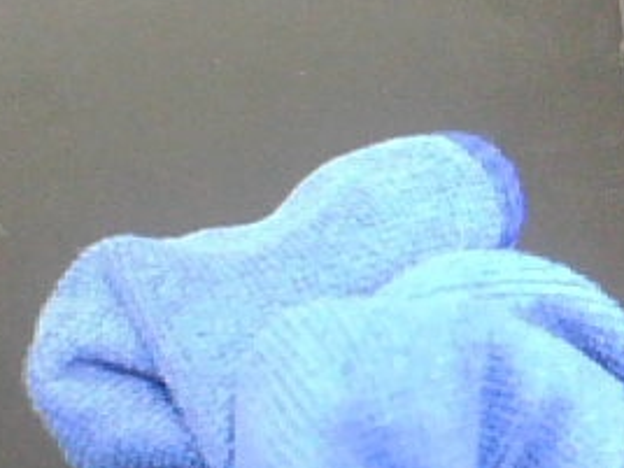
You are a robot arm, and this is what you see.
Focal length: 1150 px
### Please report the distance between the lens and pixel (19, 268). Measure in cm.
About 41.4 cm.

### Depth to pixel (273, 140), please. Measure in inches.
Depth: 17.5 in.

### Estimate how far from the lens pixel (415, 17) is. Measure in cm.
It's 48.4 cm away.

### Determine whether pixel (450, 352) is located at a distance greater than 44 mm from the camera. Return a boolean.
true

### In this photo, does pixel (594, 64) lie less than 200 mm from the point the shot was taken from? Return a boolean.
false

